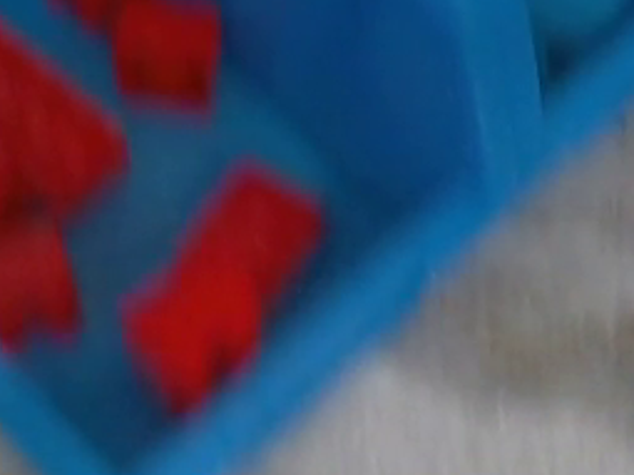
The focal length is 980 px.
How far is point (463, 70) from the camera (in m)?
0.24
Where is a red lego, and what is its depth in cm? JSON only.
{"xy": [167, 36], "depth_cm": 30.6}
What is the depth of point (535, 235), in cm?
34.3
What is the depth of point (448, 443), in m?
0.32
